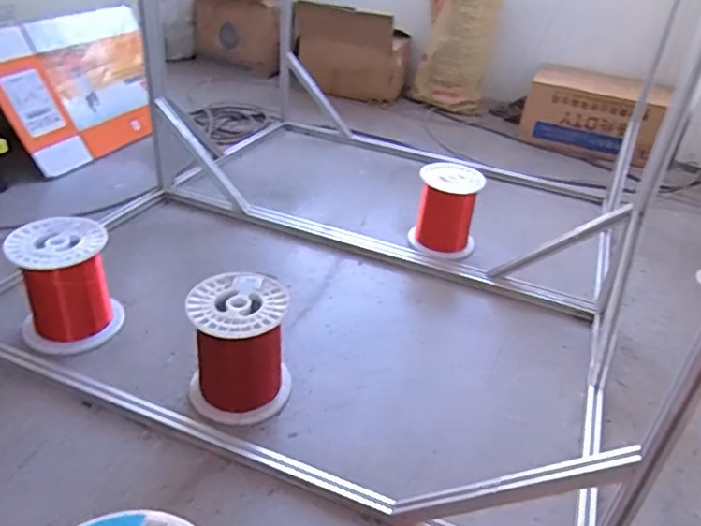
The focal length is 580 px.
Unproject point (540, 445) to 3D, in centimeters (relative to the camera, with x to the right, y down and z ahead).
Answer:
(38.9, 37.4, 116.1)

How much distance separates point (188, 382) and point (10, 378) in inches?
13.64

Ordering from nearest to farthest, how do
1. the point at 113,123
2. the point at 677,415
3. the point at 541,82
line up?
the point at 677,415 → the point at 113,123 → the point at 541,82

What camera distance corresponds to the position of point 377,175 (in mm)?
2217

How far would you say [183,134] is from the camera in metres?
1.785

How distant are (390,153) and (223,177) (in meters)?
0.804

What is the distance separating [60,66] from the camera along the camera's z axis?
2034 mm

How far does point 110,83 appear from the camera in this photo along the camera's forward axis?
7.214 ft

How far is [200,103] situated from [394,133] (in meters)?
0.885

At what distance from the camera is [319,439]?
3.844 feet

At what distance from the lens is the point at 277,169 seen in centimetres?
220.2

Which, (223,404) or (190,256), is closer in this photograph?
(223,404)

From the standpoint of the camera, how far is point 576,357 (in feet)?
4.551

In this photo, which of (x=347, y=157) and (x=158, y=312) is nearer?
(x=158, y=312)

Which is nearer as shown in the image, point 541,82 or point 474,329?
point 474,329

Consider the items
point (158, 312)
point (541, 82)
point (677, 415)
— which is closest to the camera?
point (677, 415)

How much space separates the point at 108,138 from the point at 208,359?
126.5 centimetres

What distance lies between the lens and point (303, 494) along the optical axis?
1050 millimetres

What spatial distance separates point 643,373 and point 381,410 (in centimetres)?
64.0

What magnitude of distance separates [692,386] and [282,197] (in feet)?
5.250

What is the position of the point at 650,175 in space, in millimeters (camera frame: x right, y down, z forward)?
(703, -205, 1319)

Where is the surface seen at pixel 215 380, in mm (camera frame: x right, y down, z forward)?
(-269, 235, 1165)

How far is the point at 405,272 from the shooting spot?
65.78 inches
